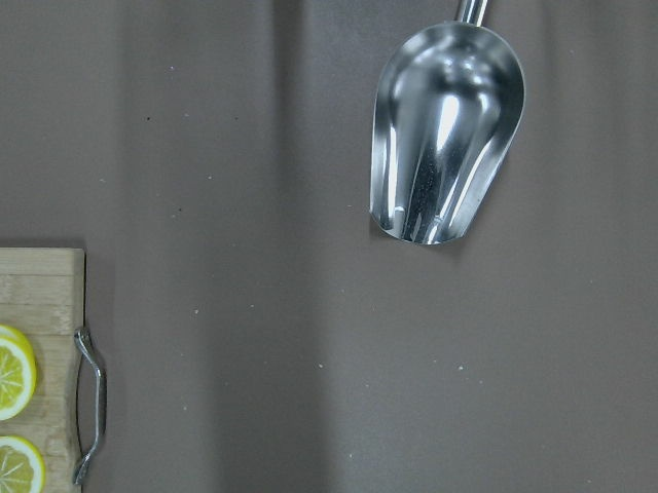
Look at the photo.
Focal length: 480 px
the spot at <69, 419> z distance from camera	14.0 in
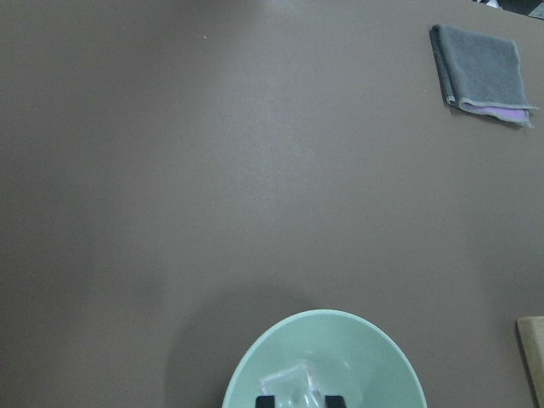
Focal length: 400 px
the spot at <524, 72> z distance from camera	20.7 in
